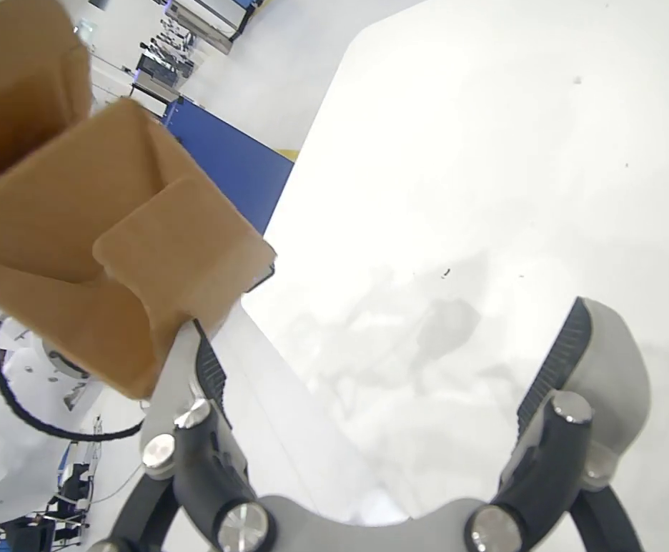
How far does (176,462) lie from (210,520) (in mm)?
18

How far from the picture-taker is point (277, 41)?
3.72m

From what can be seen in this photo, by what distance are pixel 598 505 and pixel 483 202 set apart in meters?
0.30

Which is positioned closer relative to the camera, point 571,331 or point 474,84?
point 571,331

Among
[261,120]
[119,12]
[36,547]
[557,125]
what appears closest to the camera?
[557,125]

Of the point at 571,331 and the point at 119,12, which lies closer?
the point at 571,331

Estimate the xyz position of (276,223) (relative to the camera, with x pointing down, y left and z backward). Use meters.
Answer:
(-0.100, 0.102, -0.677)

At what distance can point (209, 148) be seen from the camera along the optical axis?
4.384 ft

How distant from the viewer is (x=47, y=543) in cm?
407.3

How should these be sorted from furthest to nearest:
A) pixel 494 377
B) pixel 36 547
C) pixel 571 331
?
pixel 36 547 > pixel 494 377 > pixel 571 331

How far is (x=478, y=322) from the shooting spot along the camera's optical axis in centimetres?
29.0

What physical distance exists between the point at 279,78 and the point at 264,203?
236.0 cm

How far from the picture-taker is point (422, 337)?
331mm

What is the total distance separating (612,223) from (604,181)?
0.122ft

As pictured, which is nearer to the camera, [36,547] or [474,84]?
[474,84]

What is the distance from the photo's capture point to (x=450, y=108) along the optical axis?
0.41 metres

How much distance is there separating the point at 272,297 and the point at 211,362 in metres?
0.49

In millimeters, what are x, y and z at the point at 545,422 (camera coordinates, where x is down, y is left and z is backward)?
(30, -43, -64)

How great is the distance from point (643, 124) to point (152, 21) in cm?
673.6

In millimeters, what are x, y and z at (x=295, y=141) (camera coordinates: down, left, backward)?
(-942, 248, -2495)

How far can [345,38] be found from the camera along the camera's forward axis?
2461 millimetres

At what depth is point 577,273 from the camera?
0.24 m

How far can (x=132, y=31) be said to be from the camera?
518.3 centimetres
